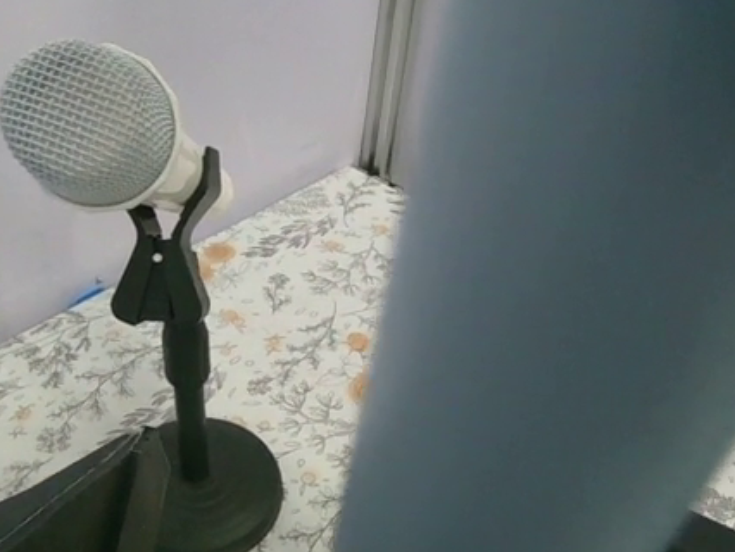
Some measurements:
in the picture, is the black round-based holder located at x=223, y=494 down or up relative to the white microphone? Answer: Down
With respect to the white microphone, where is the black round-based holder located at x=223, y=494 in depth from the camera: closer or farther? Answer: Farther
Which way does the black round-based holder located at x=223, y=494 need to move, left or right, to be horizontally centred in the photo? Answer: Right
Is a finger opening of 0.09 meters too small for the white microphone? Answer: No
